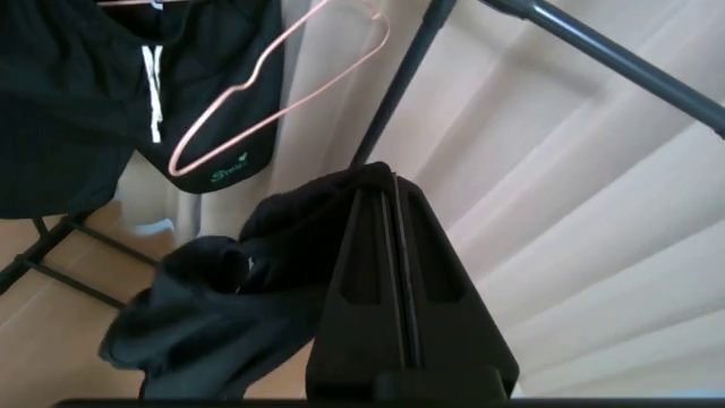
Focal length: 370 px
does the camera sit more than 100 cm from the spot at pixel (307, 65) no
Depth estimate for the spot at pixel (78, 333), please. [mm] 1071
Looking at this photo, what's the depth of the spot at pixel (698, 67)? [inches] 20.2
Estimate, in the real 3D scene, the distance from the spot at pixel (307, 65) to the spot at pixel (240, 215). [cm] 63.3
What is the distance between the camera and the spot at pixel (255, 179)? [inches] 38.9
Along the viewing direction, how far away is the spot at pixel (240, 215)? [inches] 45.7
